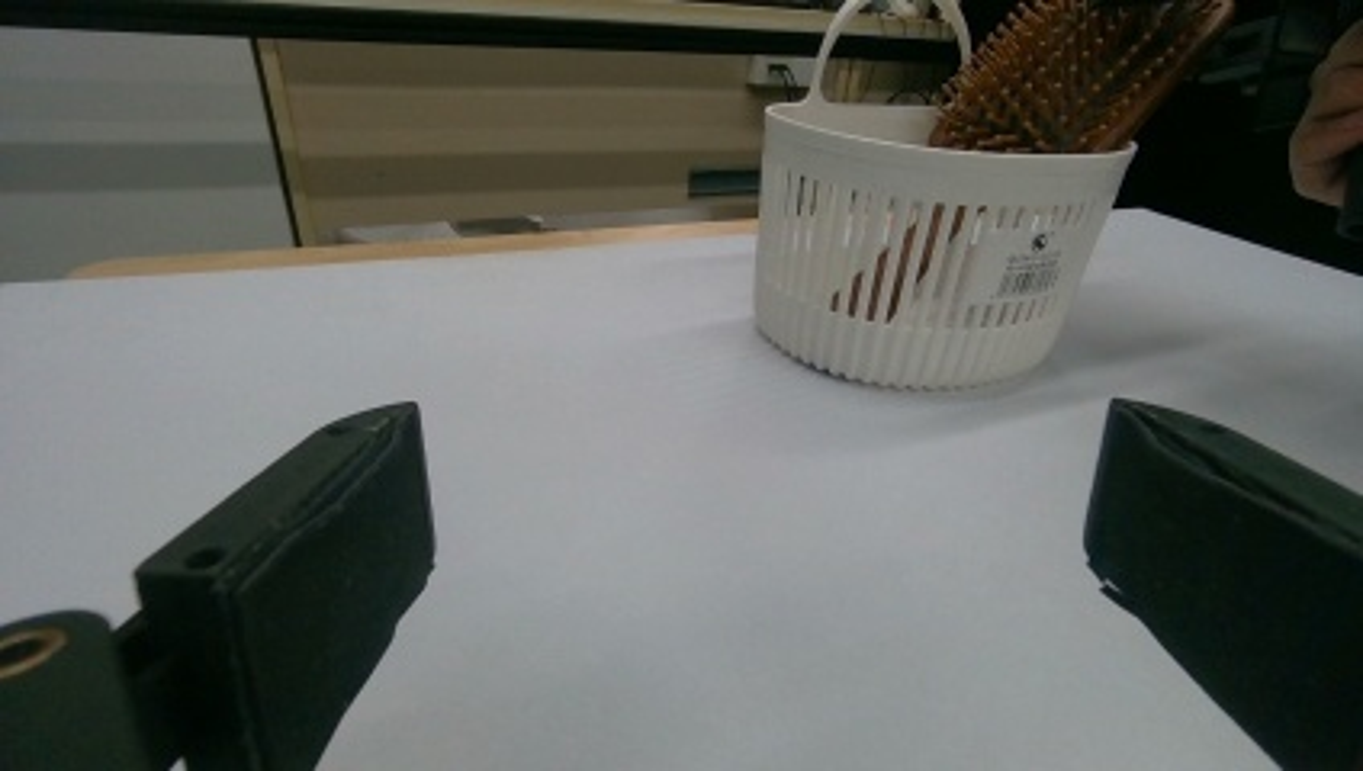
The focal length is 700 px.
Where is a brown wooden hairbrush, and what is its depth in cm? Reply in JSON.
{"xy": [1059, 88], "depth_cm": 30.2}
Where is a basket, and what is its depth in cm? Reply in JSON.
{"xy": [924, 242], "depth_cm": 26.3}
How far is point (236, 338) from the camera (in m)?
0.30
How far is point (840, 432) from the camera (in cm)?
27.0
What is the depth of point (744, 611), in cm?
18.8
